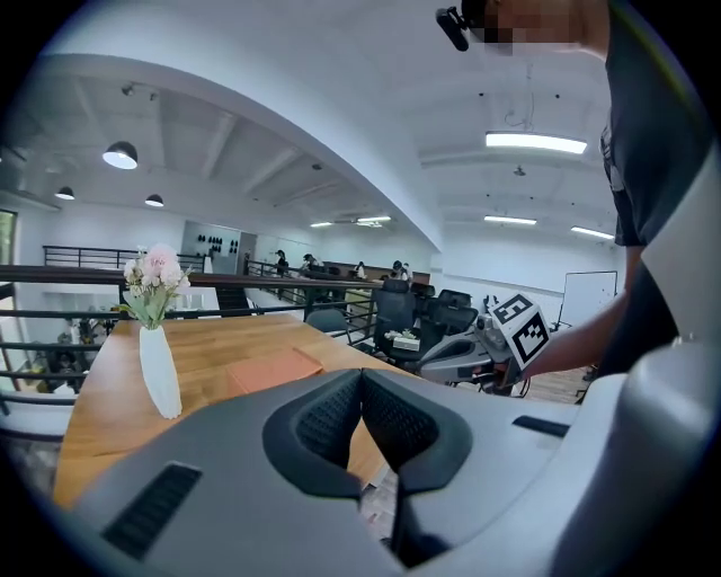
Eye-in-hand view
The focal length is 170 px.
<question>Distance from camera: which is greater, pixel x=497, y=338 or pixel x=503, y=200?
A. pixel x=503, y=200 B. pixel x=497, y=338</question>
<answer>A</answer>
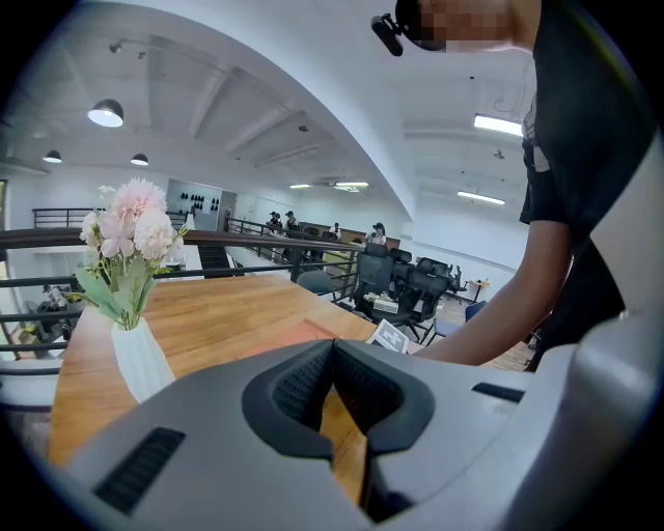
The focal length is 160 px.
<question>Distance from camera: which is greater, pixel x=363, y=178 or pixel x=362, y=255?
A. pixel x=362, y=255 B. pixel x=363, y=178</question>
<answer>B</answer>
